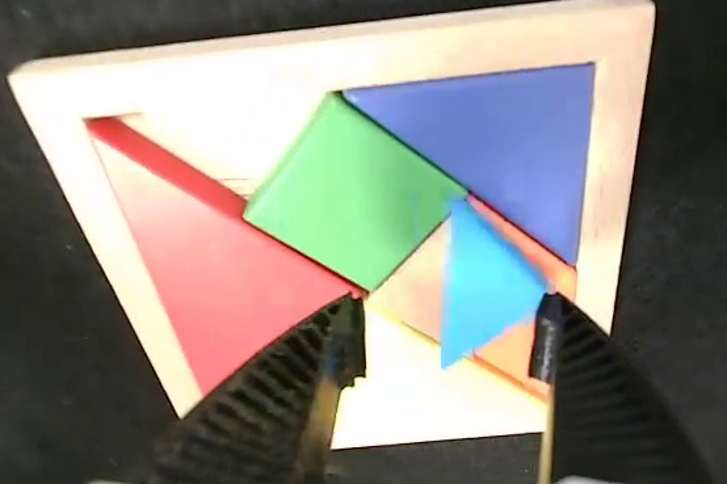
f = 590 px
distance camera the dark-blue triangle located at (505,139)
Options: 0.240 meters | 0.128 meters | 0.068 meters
0.128 meters
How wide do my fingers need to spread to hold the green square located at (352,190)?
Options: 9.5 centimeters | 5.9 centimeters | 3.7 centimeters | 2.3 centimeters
3.7 centimeters
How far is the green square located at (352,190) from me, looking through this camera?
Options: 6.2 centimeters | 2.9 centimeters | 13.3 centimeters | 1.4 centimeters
13.3 centimeters
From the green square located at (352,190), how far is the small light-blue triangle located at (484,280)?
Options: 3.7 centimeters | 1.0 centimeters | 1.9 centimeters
3.7 centimeters
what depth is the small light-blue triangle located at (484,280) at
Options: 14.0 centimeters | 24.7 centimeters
14.0 centimeters
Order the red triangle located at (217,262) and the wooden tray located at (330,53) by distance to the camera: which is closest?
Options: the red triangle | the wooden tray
the wooden tray
